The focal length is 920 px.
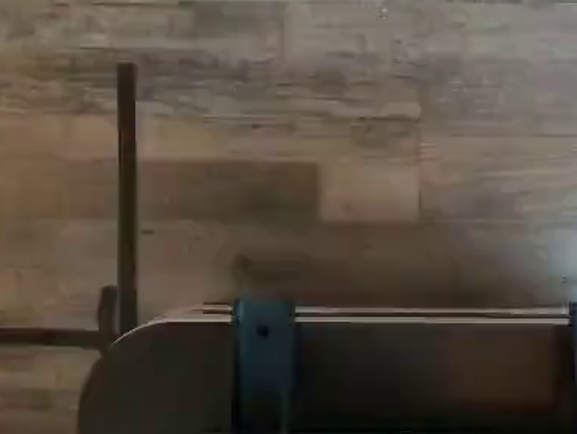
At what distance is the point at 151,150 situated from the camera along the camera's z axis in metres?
1.013

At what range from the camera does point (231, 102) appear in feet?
3.287

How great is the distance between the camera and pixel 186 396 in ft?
2.080

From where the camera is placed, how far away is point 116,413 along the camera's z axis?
25.17 inches

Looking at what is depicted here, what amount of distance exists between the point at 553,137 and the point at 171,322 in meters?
0.513

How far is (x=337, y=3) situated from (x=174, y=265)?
0.331 m

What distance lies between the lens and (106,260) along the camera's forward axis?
1.020 metres

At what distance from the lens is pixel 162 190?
1.013 m

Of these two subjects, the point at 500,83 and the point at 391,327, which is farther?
the point at 500,83

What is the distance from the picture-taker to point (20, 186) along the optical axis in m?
1.028

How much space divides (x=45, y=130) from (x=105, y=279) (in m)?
0.173

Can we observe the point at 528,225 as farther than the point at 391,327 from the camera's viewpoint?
Yes

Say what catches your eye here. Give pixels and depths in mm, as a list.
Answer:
- floor (474,103): 973 mm

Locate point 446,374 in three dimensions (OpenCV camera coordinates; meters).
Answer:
(0.105, 0.105, 0.613)

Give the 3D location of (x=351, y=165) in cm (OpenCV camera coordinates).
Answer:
(6.7, -5.5, 98.9)

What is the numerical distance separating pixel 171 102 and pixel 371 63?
0.720ft

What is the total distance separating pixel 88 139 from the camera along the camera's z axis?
3.345 ft

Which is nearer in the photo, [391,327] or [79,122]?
[391,327]
